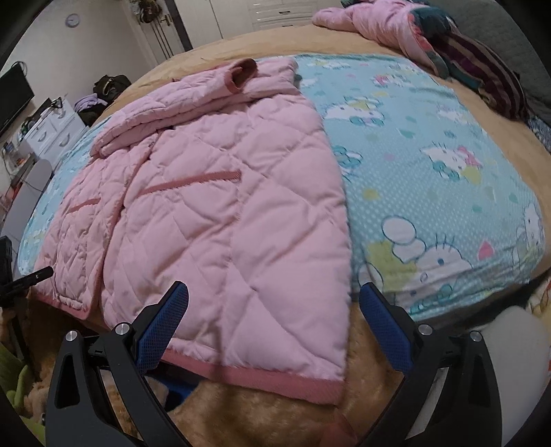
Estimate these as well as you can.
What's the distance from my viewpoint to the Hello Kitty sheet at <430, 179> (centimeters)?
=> It's roughly 19 cm from the lens.
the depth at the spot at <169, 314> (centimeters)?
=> Its depth is about 9 cm.
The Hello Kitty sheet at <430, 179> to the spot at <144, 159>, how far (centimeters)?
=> About 40 cm apart.
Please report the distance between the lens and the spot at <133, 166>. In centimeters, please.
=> About 27 cm from the camera.
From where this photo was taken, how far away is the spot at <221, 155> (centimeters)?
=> 22 cm.
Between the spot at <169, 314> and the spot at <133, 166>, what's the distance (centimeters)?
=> I'd say 29 cm.
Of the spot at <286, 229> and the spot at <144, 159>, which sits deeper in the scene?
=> The spot at <144, 159> is the farther one.
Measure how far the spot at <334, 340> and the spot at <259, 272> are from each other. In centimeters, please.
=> About 6 cm.
